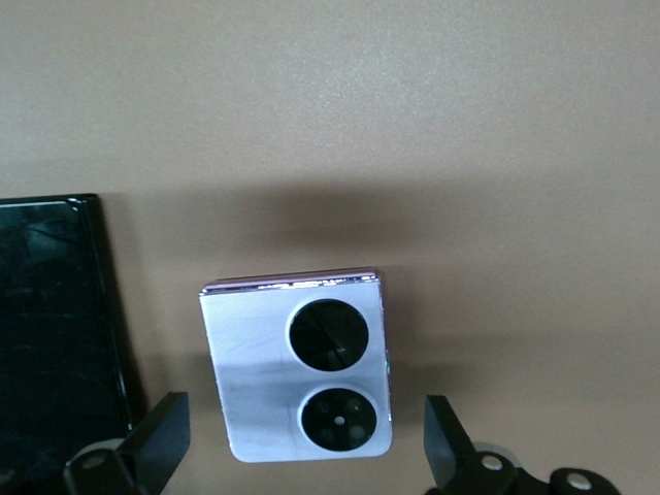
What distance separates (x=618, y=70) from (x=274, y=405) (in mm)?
187

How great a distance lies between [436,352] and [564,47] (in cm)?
12.9

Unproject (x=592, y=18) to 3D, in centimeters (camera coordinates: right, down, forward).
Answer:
(9.3, -8.4, 14.2)

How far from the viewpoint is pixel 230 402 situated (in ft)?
0.56

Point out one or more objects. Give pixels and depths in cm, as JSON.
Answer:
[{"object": "long black slab phone", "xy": [58, 331], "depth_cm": 17.2}, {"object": "lavender-white phone", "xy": [298, 375], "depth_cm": 16.7}]

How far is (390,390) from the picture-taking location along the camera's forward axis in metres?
0.18

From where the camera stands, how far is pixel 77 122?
0.520 feet

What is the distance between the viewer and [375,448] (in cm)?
17.4

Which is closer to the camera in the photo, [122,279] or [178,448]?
[178,448]

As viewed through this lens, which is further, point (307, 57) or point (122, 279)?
point (122, 279)

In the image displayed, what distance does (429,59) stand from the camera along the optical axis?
0.484 ft

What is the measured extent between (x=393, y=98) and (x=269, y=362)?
0.382 feet

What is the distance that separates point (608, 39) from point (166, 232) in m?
0.18

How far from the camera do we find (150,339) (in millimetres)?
181

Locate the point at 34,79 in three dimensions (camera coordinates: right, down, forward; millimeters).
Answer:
(-117, -67, 155)

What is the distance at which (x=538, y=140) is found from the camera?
0.501 ft

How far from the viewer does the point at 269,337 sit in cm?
16.4
